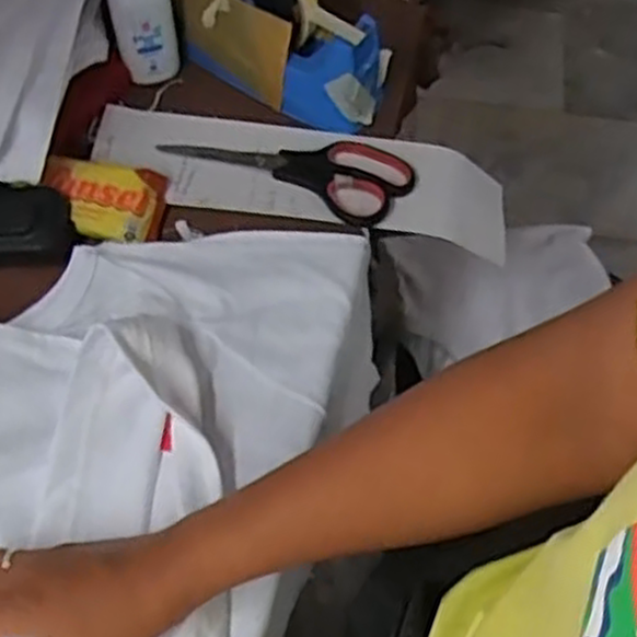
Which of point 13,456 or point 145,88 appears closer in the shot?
point 13,456

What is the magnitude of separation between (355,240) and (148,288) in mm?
146

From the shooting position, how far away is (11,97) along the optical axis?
541 millimetres

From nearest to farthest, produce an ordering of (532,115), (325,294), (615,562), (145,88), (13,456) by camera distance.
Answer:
(615,562) < (13,456) < (325,294) < (145,88) < (532,115)

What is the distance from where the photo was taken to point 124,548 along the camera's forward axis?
0.430 meters

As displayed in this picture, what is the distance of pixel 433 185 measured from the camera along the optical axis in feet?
2.041

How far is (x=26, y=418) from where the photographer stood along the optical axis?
506 millimetres

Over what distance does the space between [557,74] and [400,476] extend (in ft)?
5.076

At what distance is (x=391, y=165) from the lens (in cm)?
61.7

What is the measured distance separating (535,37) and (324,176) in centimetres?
134.8

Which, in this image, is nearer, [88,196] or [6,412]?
[6,412]

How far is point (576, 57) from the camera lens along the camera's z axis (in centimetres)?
176.7

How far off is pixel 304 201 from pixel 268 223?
3.3 cm

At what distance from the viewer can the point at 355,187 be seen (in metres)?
0.604

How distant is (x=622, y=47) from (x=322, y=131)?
54.49 inches

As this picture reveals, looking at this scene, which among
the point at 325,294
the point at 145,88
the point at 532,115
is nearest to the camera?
the point at 325,294

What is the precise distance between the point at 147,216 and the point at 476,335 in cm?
44.4

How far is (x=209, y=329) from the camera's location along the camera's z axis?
541mm

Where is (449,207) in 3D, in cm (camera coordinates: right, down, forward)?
(9.5, -8.1, 61.7)

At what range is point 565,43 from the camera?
70.15 inches

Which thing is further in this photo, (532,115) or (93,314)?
(532,115)

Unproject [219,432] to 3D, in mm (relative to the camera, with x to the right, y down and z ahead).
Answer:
(-61, 70, 512)

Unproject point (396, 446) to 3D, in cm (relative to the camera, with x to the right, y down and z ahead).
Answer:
(3.6, 5.9, 38.7)
